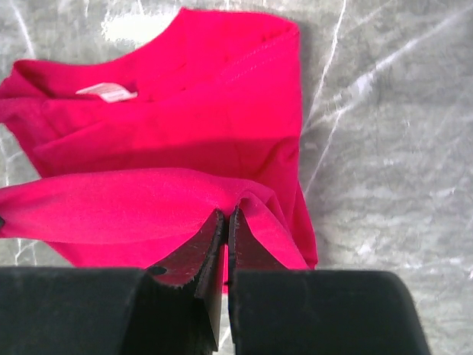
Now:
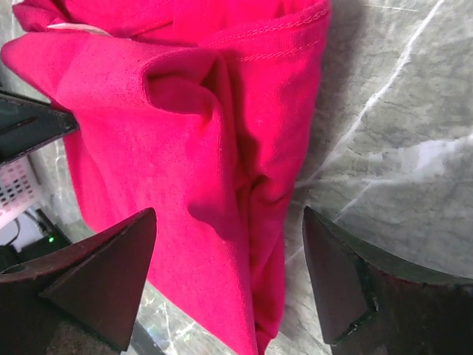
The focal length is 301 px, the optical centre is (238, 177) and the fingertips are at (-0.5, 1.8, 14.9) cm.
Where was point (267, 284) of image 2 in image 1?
[298, 223]
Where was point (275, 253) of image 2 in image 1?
[297, 198]
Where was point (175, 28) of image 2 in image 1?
[190, 68]
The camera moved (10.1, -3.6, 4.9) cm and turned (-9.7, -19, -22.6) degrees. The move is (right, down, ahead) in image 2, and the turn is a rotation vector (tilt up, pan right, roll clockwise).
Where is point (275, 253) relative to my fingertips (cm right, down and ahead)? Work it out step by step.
Match in image 1: (297, 198)
Lens distortion: small
With the camera's turn undone = (297, 198) rotated by (9.7, 19, 22.6) degrees = (405, 192)
Disparity in x = 405 - 275 = 130 px
Pixels from centre = 405 - 238 = 167 px
Depth = (focal length × move right - pixels from centre × move ahead) / disparity = (301 × 10.1 - 167 × 4.9) / 130 = (3040.1 - 818.3) / 130 = 2221.8 / 130 = 17.1 cm
Right of the camera = (x - centre x) × depth / focal length = (275 - 238) × 17.1 / 301 = 2.1 cm
Down from the camera = (y - centre y) × depth / focal length = (253 - 177) × 17.1 / 301 = 4.3 cm
From the fingertips = (right, down, depth) - fingertips = (2.1, 4.3, 17.1) - (-0.5, 1.8, 14.9) = (2.6, 2.5, 2.2) cm
Between the fingers? no
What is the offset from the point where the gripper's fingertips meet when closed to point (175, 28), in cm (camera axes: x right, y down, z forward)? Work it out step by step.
Match in image 1: (190, 68)
Lens distortion: small
With the camera's turn undone = (190, 68) rotated by (9.7, 19, 22.6) degrees = (351, 12)
Disparity in x = 351 - 175 = 176 px
Pixels from centre = 351 - 238 = 113 px
Depth = (focal length × move right - pixels from centre × move ahead) / disparity = (301 × 10.1 - 113 × 4.9) / 176 = (3040.1 - 553.7) / 176 = 2486.4 / 176 = 14.1 cm
Right of the camera = (x - centre x) × depth / focal length = (175 - 238) × 14.1 / 301 = -3.0 cm
Down from the camera = (y - centre y) × depth / focal length = (28 - 177) × 14.1 / 301 = -7.0 cm
From the fingertips = (right, down, depth) - fingertips = (-3.0, -7.0, 14.1) - (-0.5, 1.8, 14.9) = (-2.5, -8.8, -0.8) cm
Between the fingers? no
